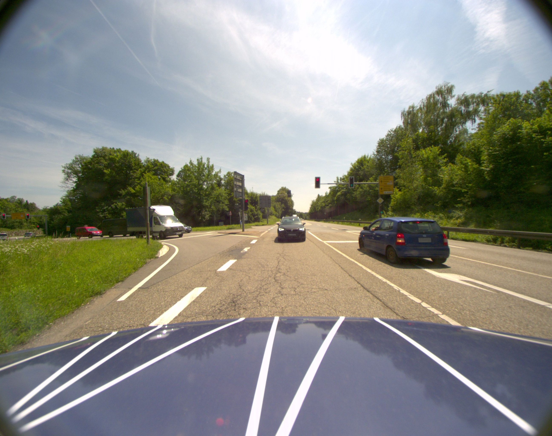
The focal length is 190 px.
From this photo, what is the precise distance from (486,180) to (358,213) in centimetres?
2562

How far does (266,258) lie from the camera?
7.80 metres

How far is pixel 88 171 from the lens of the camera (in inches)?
2057

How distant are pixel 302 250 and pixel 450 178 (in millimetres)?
17687

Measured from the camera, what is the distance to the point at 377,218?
97.4ft

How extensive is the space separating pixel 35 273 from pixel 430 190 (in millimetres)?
29441

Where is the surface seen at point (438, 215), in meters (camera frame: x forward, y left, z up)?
(17.93, -14.95, 0.43)

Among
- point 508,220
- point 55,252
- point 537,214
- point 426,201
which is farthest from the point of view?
point 426,201

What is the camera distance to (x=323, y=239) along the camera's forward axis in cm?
1303

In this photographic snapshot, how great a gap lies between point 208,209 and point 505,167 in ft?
159

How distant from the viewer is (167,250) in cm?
1077

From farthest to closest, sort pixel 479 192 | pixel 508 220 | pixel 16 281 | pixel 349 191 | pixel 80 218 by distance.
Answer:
pixel 80 218, pixel 349 191, pixel 479 192, pixel 508 220, pixel 16 281

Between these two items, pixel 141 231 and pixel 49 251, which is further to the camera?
pixel 141 231

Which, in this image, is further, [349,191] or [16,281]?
[349,191]

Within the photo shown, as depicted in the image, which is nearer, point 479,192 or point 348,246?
point 348,246

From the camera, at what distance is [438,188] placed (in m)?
18.8

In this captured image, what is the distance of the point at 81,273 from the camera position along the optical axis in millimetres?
6298

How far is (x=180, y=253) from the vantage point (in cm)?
960

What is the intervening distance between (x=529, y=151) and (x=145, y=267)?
21384mm

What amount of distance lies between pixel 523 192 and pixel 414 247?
12.7 m

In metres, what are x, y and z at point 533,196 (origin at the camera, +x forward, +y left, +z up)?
(11.43, -15.14, 1.40)

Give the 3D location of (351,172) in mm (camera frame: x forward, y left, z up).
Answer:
(44522, -17016, 10876)

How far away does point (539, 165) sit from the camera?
11.2 metres
